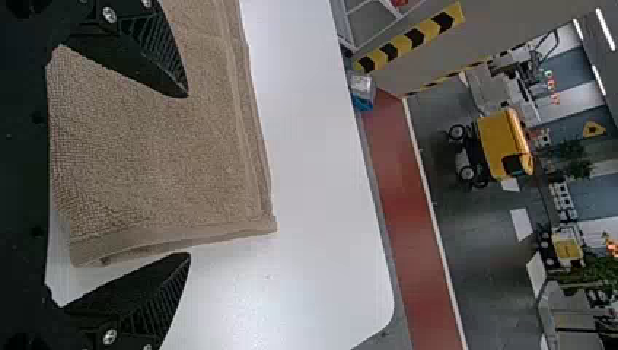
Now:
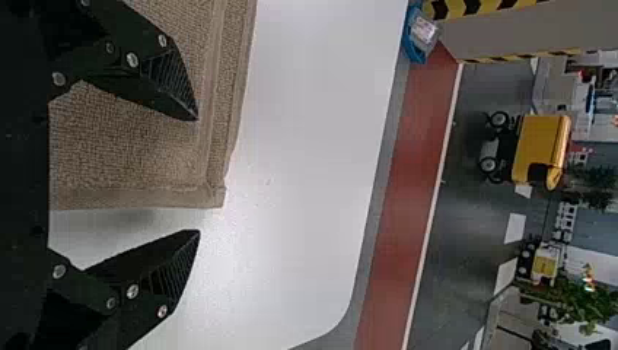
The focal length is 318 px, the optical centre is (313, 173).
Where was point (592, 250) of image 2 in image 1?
[601, 217]
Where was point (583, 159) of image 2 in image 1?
[547, 140]
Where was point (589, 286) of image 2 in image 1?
[616, 252]
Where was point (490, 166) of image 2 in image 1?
[470, 174]
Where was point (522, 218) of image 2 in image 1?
[522, 211]
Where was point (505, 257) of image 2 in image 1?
[527, 255]
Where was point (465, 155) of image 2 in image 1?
[443, 172]
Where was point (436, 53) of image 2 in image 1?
[379, 97]
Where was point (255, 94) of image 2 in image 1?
[270, 154]
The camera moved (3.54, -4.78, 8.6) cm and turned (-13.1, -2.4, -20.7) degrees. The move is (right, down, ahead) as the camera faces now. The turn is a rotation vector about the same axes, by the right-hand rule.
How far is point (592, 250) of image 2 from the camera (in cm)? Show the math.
Match in image 1: (601, 217)
Lens distortion: small
With the camera's turn undone = (601, 217) rotated by (13.1, 2.4, 20.7) degrees = (591, 247)
Shift in y = 247 - 250 = -3 px, too small to triangulate
Estimated depth ~ 1164.5 cm
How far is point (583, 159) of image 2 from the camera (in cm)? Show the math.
Match in image 1: (547, 140)
Lens distortion: small
With the camera's turn undone = (547, 140) rotated by (13.1, 2.4, 20.7) degrees = (583, 157)
Shift in y = 157 - 159 = -2 px, too small to triangulate
Estimated depth ~ 1148.4 cm
